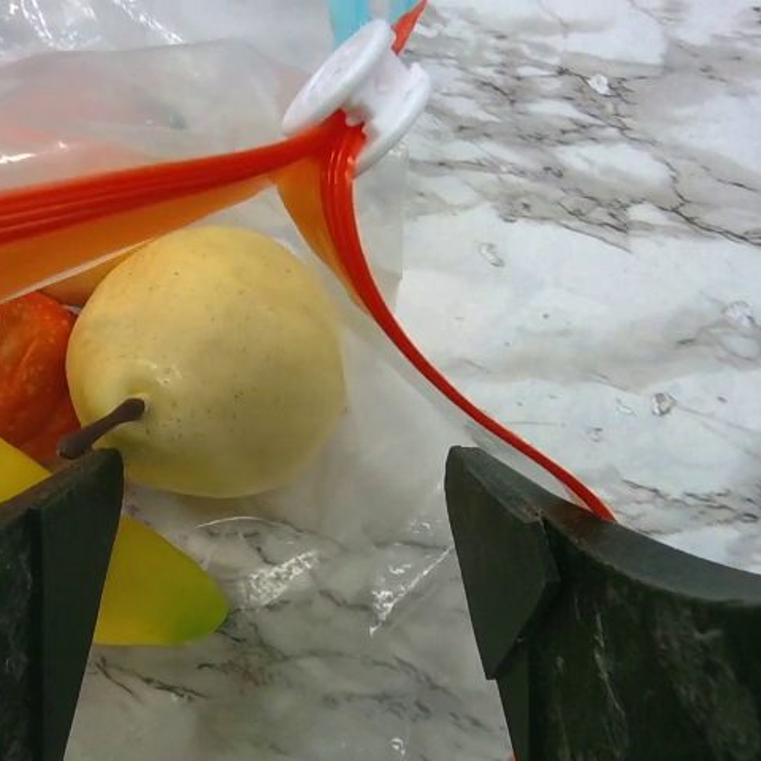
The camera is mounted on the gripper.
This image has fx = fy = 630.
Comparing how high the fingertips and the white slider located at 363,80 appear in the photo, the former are lower.
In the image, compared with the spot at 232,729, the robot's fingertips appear higher.
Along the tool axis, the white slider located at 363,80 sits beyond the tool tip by 2 centimetres.
